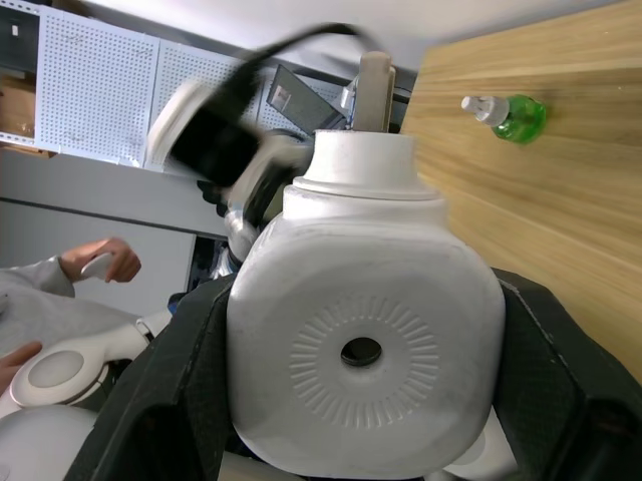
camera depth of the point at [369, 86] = 7.9 cm.
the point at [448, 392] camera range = 7.8 cm.
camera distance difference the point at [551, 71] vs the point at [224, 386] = 30.0 cm.
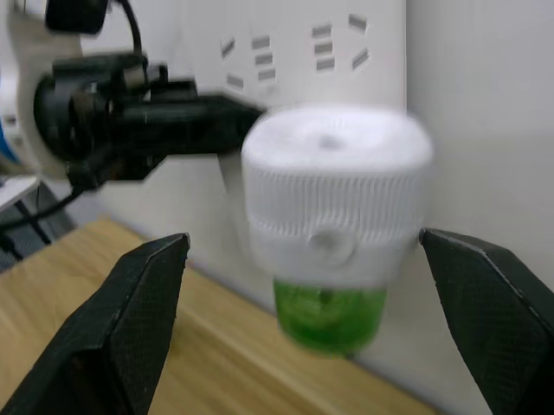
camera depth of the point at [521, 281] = 6.6 cm.
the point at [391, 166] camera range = 8.4 cm.
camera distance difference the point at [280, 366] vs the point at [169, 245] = 21.5 cm.
